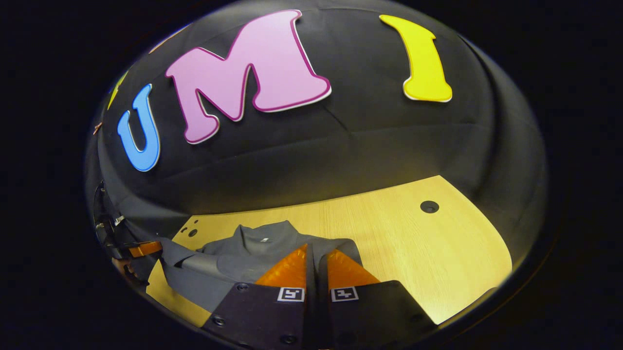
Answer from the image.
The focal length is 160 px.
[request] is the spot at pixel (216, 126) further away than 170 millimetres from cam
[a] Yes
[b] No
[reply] [a] Yes
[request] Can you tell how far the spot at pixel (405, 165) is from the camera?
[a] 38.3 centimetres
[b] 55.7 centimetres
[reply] [a] 38.3 centimetres
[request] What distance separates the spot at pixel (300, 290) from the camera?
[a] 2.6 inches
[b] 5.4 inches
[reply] [a] 2.6 inches
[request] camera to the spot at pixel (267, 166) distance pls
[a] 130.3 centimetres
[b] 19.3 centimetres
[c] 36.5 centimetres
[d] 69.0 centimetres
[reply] [c] 36.5 centimetres
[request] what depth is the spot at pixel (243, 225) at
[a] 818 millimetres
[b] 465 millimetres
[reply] [b] 465 millimetres
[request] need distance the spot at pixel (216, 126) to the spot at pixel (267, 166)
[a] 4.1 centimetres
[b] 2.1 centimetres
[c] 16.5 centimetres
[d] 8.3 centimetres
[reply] [c] 16.5 centimetres
